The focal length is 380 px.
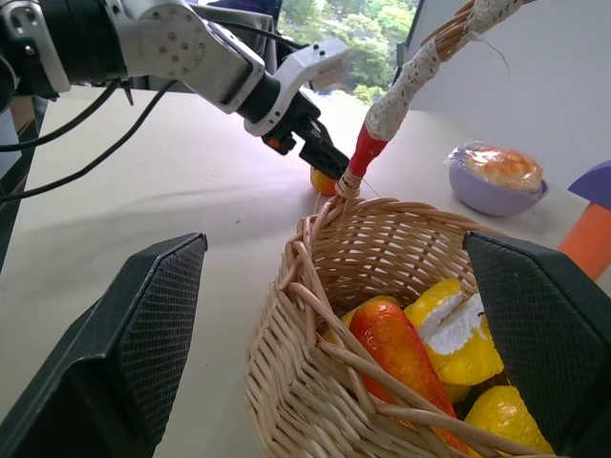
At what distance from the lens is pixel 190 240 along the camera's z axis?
91 millimetres

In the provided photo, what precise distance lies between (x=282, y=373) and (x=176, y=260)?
4.49 inches

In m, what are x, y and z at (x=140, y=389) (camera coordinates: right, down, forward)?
(-0.027, 0.027, 0.063)

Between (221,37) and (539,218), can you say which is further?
(539,218)

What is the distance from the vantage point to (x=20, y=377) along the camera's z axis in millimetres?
217

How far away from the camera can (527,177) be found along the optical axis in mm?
489

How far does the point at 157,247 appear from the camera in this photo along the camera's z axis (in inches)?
3.11

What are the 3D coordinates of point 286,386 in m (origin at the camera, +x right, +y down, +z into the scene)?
(-0.006, 0.071, 0.169)

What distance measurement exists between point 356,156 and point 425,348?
4.70 inches

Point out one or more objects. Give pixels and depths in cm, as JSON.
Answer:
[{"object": "mango", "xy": [401, 367], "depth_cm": 19.9}]

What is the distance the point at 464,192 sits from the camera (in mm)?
503

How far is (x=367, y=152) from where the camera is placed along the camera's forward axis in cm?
22.0

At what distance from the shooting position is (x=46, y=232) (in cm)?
31.7

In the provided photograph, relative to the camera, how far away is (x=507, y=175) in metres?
0.486

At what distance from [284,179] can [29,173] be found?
272mm

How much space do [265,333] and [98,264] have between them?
0.182 metres

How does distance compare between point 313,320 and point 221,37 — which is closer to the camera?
point 313,320

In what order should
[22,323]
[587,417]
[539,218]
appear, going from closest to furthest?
1. [587,417]
2. [22,323]
3. [539,218]
